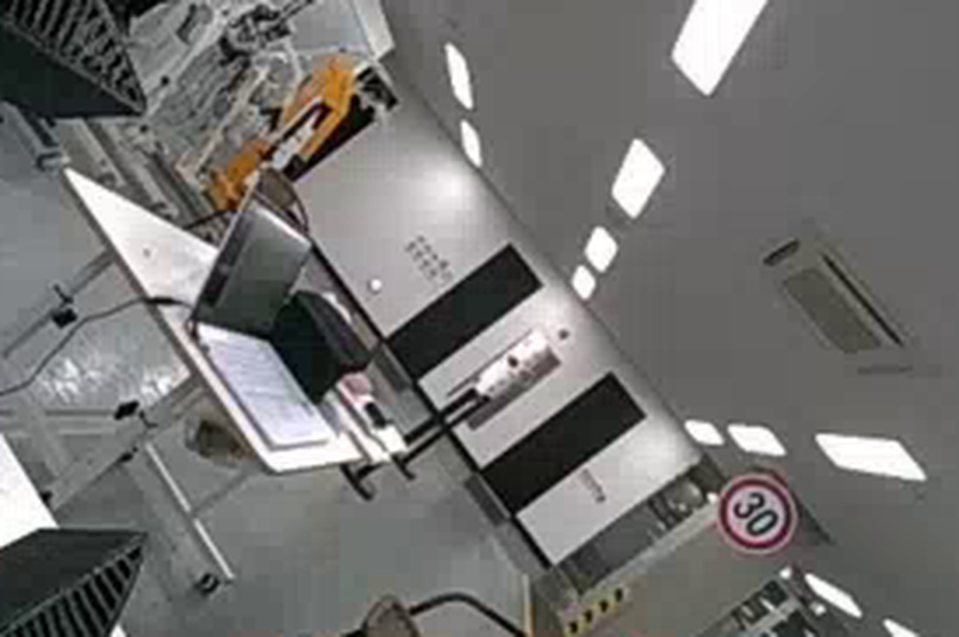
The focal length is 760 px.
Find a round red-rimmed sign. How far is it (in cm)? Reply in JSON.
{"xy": [757, 505], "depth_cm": 455.5}
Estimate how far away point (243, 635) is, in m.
2.342
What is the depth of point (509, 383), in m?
10.267
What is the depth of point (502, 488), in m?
10.356
